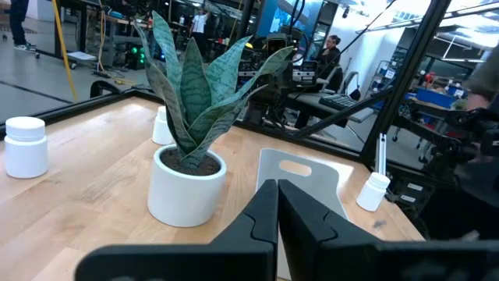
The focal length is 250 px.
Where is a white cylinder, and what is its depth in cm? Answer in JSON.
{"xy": [369, 198], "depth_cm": 49.6}
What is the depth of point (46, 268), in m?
0.23
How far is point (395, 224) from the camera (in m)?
0.48
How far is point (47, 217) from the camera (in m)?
0.28
